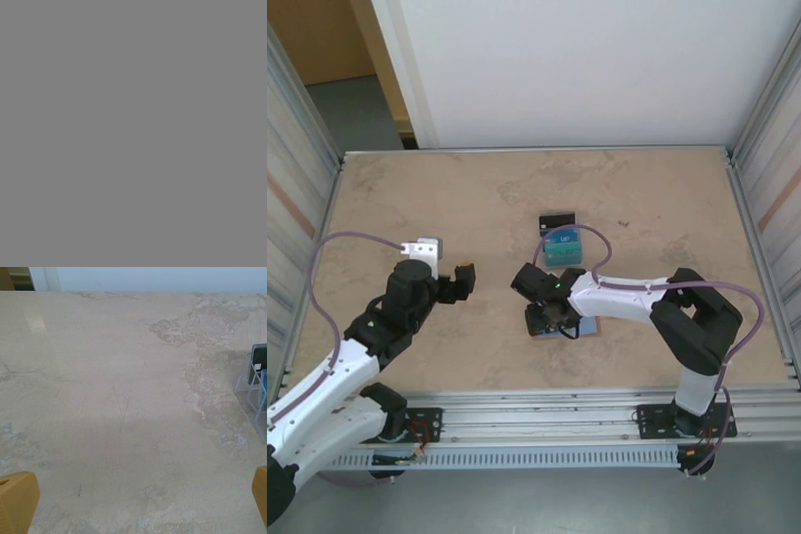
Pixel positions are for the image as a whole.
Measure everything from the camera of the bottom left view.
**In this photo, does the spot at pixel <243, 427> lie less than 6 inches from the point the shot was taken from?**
no

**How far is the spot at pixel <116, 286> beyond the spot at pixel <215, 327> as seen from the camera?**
4.7 inches

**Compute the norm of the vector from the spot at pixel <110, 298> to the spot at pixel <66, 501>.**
16.8 inches

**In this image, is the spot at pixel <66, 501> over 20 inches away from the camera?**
no

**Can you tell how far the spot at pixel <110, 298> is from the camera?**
19.4 inches

